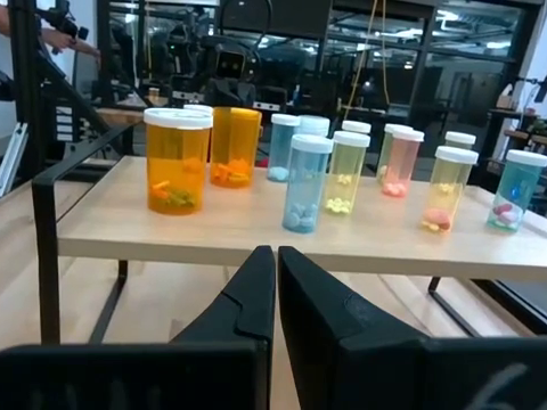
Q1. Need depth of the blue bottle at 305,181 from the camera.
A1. 9.5 in

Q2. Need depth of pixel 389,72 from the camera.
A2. 184.4 in

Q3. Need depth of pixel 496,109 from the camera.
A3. 161.3 in

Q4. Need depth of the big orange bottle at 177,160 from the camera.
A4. 9.5 in

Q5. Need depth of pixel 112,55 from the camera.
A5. 68.0 in

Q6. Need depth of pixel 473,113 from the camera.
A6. 189.3 in

